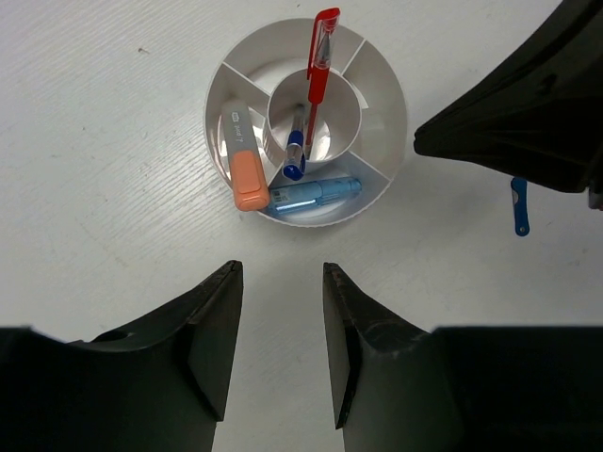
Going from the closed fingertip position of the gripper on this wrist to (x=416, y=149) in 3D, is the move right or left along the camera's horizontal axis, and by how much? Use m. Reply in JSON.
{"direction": "right", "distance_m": 0.072}

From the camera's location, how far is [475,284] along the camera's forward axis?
1.273 ft

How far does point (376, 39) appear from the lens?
0.36 meters

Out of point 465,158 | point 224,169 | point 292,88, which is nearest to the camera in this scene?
point 465,158

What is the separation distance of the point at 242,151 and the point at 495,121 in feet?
0.54

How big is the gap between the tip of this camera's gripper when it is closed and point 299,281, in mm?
221

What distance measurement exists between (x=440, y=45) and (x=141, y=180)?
1.053 ft

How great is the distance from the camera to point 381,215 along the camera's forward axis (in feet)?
1.22

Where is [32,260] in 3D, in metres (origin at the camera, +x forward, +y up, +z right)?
(0.339, -0.029, -0.243)

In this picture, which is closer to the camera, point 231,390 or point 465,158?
point 465,158

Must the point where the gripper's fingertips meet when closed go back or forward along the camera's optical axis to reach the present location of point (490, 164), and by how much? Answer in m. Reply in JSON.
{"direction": "forward", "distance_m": 0.038}

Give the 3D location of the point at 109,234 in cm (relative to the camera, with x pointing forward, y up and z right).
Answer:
(34.5, -0.4, -17.3)

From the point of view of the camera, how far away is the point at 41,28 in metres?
0.33

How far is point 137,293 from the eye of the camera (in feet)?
1.15

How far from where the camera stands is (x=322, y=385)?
1.235 ft

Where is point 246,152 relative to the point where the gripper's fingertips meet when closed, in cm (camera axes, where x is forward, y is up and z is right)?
(11.4, 7.2, -2.9)

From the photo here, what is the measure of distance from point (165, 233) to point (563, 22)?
31.9 centimetres

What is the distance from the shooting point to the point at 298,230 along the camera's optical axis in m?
0.36

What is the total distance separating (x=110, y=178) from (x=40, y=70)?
0.370 feet

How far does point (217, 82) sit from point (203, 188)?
117 millimetres

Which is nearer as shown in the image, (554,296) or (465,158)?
(465,158)

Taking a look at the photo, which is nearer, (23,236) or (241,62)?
(241,62)

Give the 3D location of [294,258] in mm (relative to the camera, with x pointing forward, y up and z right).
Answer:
(365, -29, 0)

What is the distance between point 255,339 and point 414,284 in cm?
17.0

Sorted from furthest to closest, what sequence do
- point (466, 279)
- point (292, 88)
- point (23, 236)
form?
point (466, 279) > point (23, 236) > point (292, 88)

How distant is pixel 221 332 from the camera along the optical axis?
0.11m

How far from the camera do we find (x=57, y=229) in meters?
0.34
